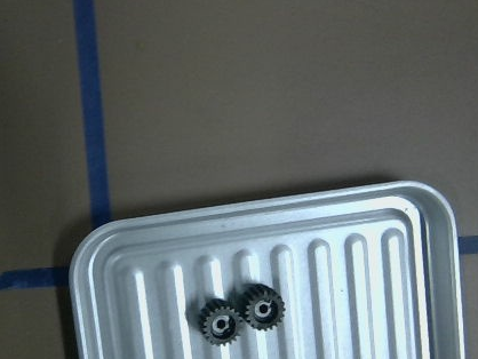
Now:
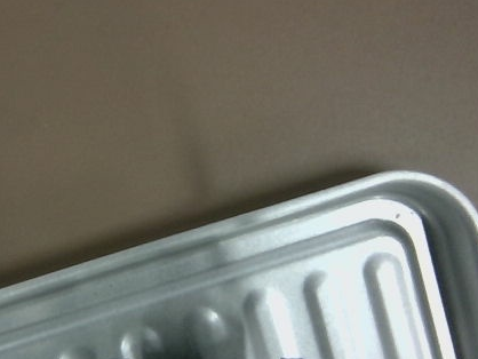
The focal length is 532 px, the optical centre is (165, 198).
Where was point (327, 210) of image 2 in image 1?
[366, 199]
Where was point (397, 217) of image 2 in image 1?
[406, 210]
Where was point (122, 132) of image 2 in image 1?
[254, 132]
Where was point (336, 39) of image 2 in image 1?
[388, 98]
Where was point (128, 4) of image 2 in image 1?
[272, 57]
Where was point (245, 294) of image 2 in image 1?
[310, 241]
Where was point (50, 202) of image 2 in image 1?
[205, 167]
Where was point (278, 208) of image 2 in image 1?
[341, 192]
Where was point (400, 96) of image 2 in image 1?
[420, 139]
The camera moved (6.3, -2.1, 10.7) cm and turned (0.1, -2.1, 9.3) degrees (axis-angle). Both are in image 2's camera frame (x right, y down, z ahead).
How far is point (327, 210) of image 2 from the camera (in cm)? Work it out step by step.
Match in image 1: (366, 199)
Lens distortion: small
With the camera's turn undone = (366, 199) rotated by (-0.1, 2.1, -9.3) degrees = (386, 165)
Disparity in x = 386 - 327 = 59 px
Pixels from centre = 386 - 165 = 221 px
Depth = (focal length · move right - pixels from centre · move ahead) / disparity = (532 · 6.3 - 221 · 10.7) / 59 = (3351.6 - 2364.7) / 59 = 986.9 / 59 = 16.7 cm
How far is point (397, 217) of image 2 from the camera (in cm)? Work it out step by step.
Match in image 1: (406, 210)
Lens distortion: small
With the camera's turn undone = (406, 210) rotated by (-0.1, 2.1, -9.3) degrees = (429, 170)
Disparity in y = 170 - 217 = -47 px
Pixels from centre = 170 - 198 = -28 px
Depth = (focal length · move down - pixels from centre · move ahead) / disparity = (532 · (-2.1) - (-28) · 10.7) / (-47) = (-1117.2 - (-299.6)) / (-47) = -817.6 / (-47) = 17.4 cm
